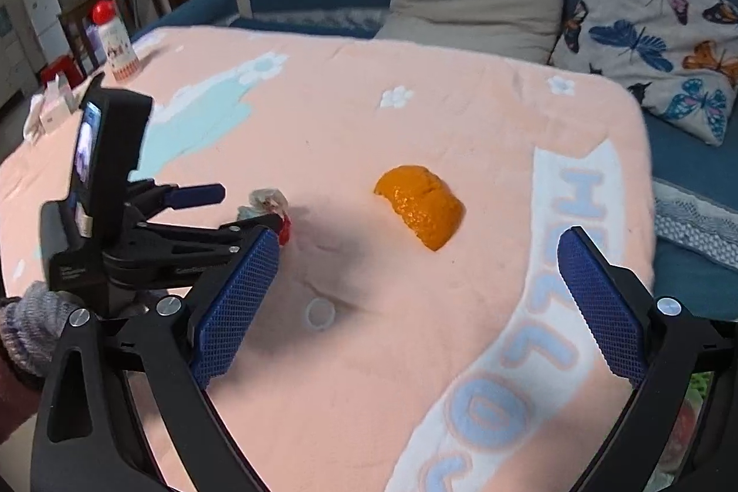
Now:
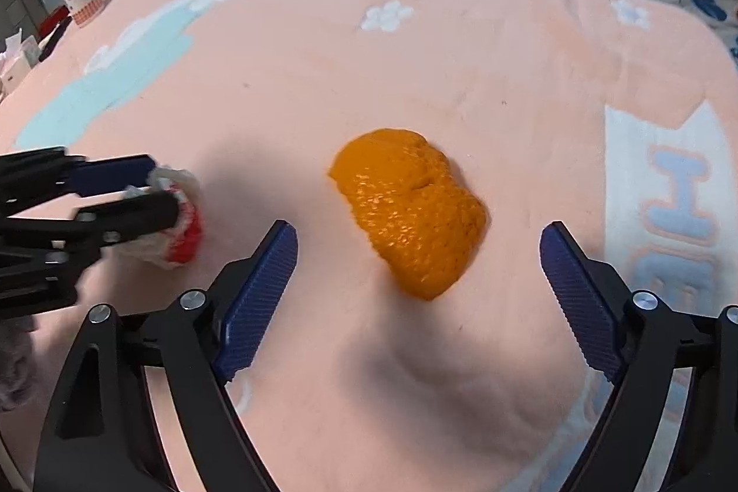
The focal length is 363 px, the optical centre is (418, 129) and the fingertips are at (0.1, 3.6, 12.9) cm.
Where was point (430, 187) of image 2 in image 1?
[432, 192]
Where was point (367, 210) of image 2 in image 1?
[400, 204]
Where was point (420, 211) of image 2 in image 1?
[428, 203]
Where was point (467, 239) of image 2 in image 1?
[453, 216]
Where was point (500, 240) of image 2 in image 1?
[470, 219]
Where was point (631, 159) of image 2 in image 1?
[549, 176]
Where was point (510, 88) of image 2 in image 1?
[475, 140]
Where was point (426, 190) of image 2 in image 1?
[430, 193]
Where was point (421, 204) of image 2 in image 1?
[428, 199]
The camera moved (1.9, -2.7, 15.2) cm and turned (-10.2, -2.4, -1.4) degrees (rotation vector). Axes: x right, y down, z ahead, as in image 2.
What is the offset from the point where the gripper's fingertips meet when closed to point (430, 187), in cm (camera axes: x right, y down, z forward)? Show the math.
In image 1: (432, 192)
Lens distortion: small
With the camera's turn undone = (432, 192) rotated by (10.2, 2.4, 1.4) degrees = (446, 127)
Parallax in y = 127 - 187 = -60 px
Pixels from centre = 127 - 129 = -2 px
Depth = (focal length · move down - pixels from centre · move ahead) / parallax = (363 · (-2.7) - (-2) · 15.2) / (-60) = (-980.1 - (-30.4)) / (-60) = -949.7 / (-60) = 15.8 cm
Right of the camera = (x - centre x) · depth / focal length = (430 - 418) · 15.8 / 363 = 0.5 cm
Down from the camera = (y - centre y) · depth / focal length = (187 - 129) · 15.8 / 363 = 2.5 cm
Offset = (right, down, depth) - fingertips = (0.5, 2.5, 15.8) - (0.1, 3.6, 12.9) = (0.4, -1.1, 2.9) cm
Would the fingertips close on that exact spot? no
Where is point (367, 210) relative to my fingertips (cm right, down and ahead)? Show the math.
In image 1: (400, 204)
Lens distortion: small
With the camera's turn undone = (400, 204) rotated by (10.2, 2.4, 1.4) degrees = (414, 138)
Parallax in y = 138 - 210 = -72 px
Pixels from centre = 138 - 129 = 9 px
Depth = (focal length · move down - pixels from centre · move ahead) / parallax = (363 · (-2.7) - 9 · 15.2) / (-72) = (-980.1 - 136.8) / (-72) = -1116.9 / (-72) = 15.5 cm
Right of the camera = (x - centre x) · depth / focal length = (367 - 418) · 15.5 / 363 = -2.2 cm
Down from the camera = (y - centre y) · depth / focal length = (210 - 129) · 15.5 / 363 = 3.5 cm
Offset = (right, down, depth) - fingertips = (-2.2, 3.5, 15.5) - (0.1, 3.6, 12.9) = (-2.3, -0.1, 2.6) cm
Would the fingertips close on that exact spot? no
